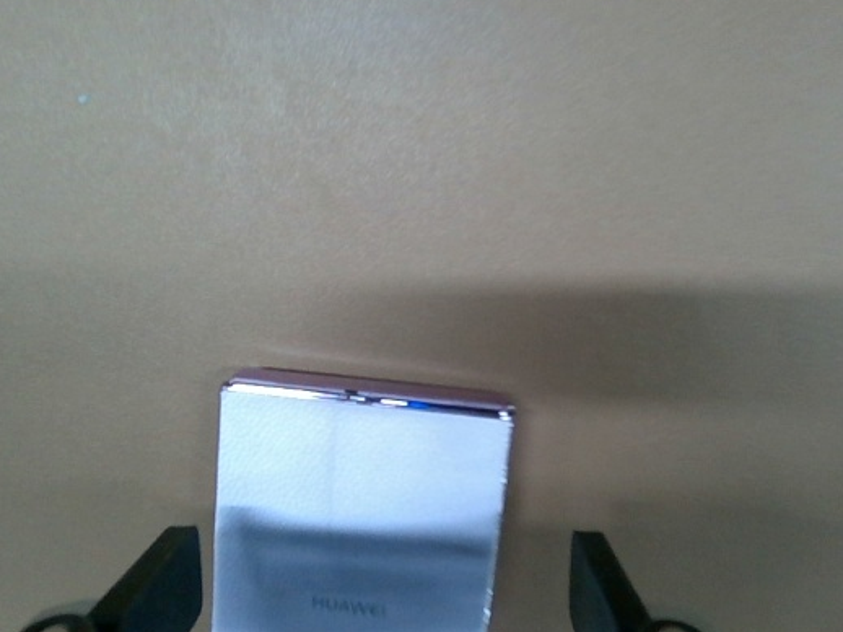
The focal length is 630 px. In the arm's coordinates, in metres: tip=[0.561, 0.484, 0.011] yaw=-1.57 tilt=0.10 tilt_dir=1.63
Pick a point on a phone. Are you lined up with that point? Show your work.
Phone: pixel (358, 535)
Going straight down, the gripper lands at: (392, 544)
Offset right in the picture ≈ -0.009 m
Offset up in the picture ≈ 0.002 m
Picture right, in the arm's axes = (cos(yaw), sin(yaw)) = (cos(-1.57), sin(-1.57)) = (0.001, -1.000)
Picture up, in the arm's axes = (-sin(yaw), cos(yaw)) = (1.000, 0.001)
Move = offset right × picture right + offset up × picture up = -0.009 × (0.001, -1.000) + 0.002 × (1.000, 0.001) = (0.002, 0.009) m
Target = tip + move = (0.561, 0.484) + (0.002, 0.009) = (0.563, 0.493) m
Distance to move = √(0.002² + 0.009²) = 0.009 m
Lined up (within 0.02 m)? 0.009 < 0.02, so yes
